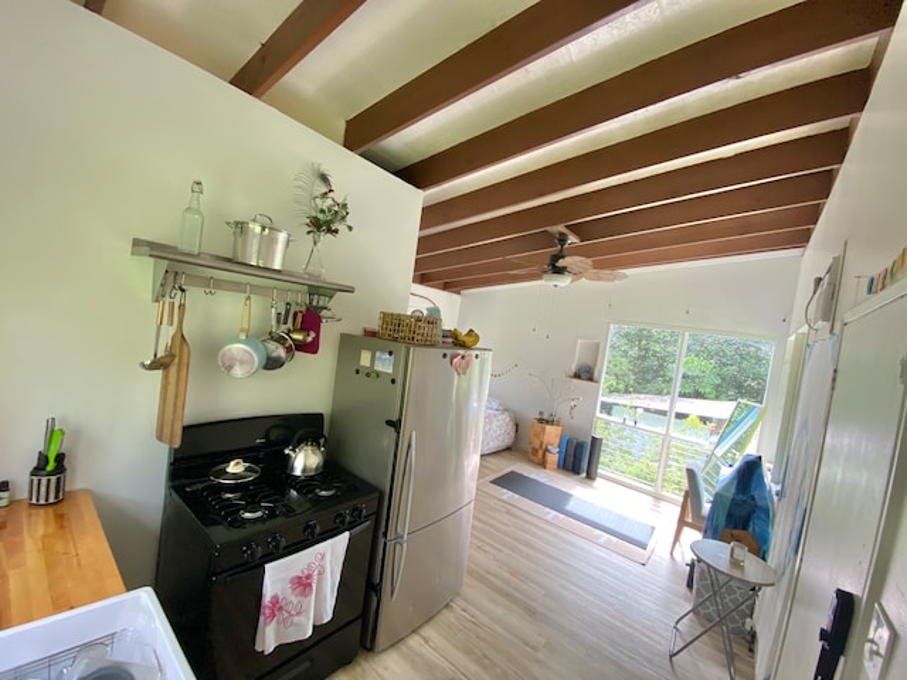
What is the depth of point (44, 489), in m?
1.329
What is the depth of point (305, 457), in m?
1.886
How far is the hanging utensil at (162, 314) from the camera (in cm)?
147.5
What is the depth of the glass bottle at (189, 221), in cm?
152.1
